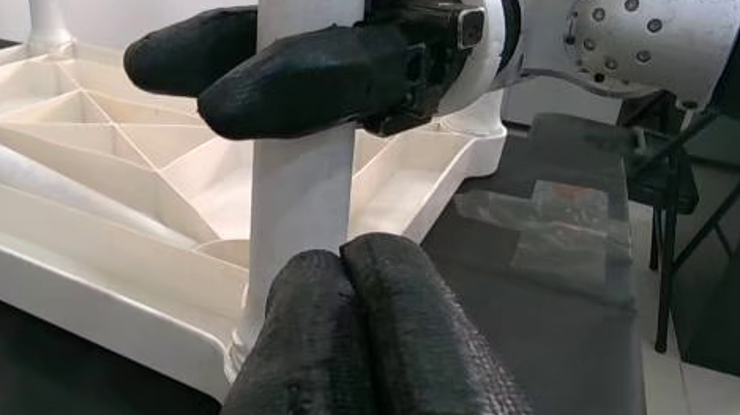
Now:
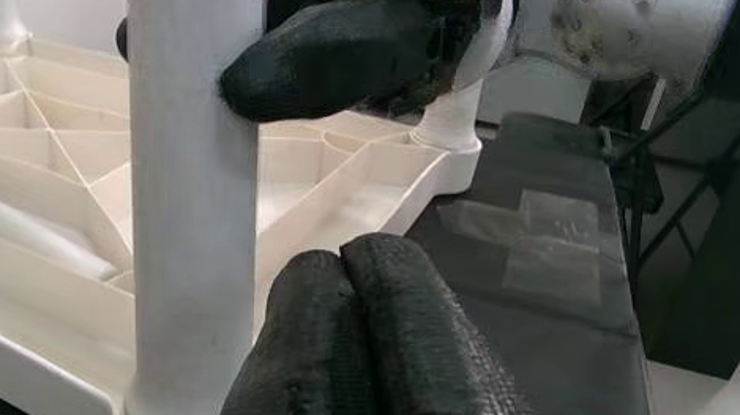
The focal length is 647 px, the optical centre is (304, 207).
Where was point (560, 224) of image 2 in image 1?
[573, 212]
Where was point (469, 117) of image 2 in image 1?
[484, 110]
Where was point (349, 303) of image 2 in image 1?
on the gripper
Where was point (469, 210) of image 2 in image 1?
[486, 198]
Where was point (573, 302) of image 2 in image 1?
[579, 281]
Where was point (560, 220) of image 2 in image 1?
[573, 208]
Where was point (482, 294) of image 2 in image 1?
[491, 273]
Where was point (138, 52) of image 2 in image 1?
moved
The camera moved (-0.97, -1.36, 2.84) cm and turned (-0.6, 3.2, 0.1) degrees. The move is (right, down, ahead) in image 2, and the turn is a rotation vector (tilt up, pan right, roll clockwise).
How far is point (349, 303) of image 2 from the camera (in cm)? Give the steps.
In image 1: it moves with the camera, so can't triangulate
Depth ≈ 7.6 cm
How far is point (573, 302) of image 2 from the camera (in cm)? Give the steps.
In image 1: (579, 281)
Lens distortion: small
Corrected for the turn = (579, 281) rotated by (0.6, -3.2, -0.1) degrees = (537, 272)
Disparity in x = 537 − 573 = -36 px
Pixels from centre = 537 − 304 = 233 px
Depth = (focal length × move right − pixels from centre × move ahead) ÷ disparity = (647 × (-0.97) − 233 × 2.84) ÷ (-36) = (-627.59 − 661.72) ÷ (-36) = -1289.31 ÷ (-36) = 35.8 cm
